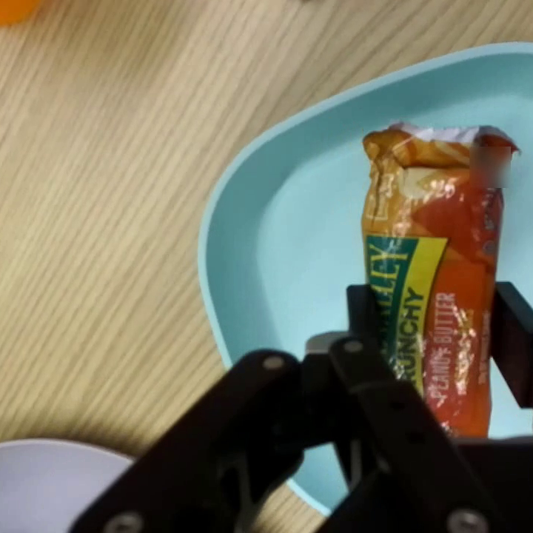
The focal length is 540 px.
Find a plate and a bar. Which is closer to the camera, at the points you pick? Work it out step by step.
Plate: at (309, 252), depth ≈ 24.4 cm
Bar: at (440, 214), depth ≈ 15.4 cm
Comparison: 15.4 < 24.4
Closer: bar
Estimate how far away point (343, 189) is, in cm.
23.5
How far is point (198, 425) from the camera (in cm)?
9.9
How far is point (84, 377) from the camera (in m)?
0.282
